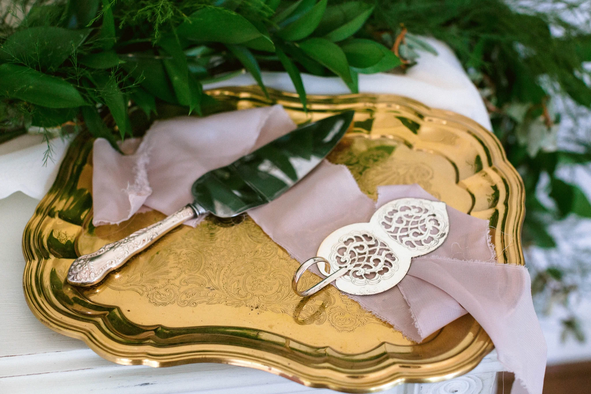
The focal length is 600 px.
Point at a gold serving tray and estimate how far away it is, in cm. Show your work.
Location: (256, 274)
Opposite edges: (29, 306), (522, 214)
Size in pixels = sqrt((522 - 29)**2 + (306 - 214)**2) = 502 px
Actual size ~ 38.5 cm
Distance from the camera = focal length * actual size / size in pixels = 600 * 38.5 / 502 = 46.0 cm
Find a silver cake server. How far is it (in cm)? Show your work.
Location: (228, 191)
Opposite edges: (67, 278), (353, 113)
Size in pixels = sqrt((353 - 67)**2 + (278 - 113)**2) = 330 px
Actual size ~ 28.8 cm
Distance from the camera = focal length * actual size / size in pixels = 600 * 28.8 / 330 = 52.4 cm
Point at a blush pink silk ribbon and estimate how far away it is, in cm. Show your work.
Location: (323, 215)
Opposite edges: (96, 141), (539, 329)
Size in pixels = sqrt((539 - 96)**2 + (329 - 141)**2) = 481 px
Actual size ~ 40.3 cm
Distance from the camera = focal length * actual size / size in pixels = 600 * 40.3 / 481 = 50.3 cm
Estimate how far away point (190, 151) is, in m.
0.57
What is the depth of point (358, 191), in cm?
52.4
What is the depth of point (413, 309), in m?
0.43
